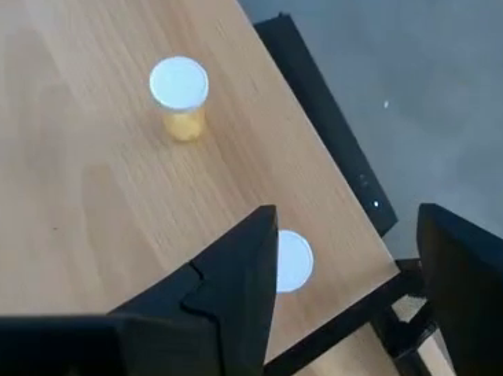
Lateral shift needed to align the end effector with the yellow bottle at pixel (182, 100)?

Left 7.1 cm

